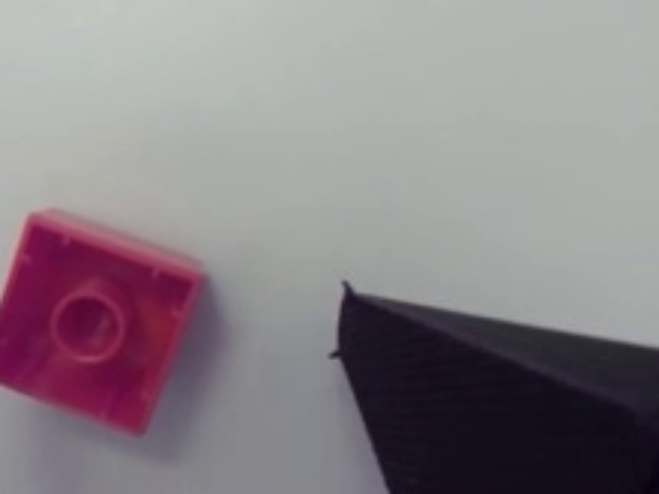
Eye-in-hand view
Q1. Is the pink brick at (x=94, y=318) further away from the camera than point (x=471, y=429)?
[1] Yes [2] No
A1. [1] Yes

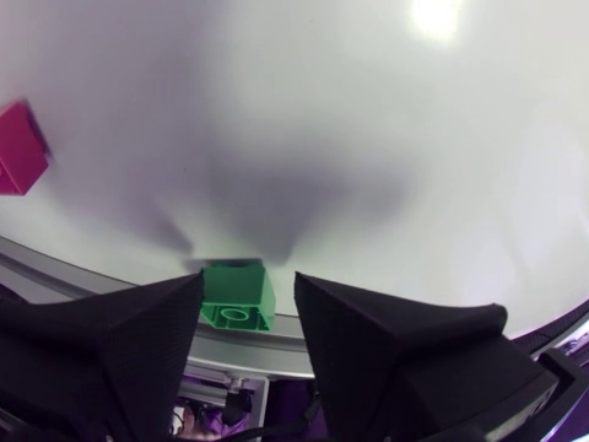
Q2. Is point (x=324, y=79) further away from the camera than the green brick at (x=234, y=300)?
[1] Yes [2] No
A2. [2] No

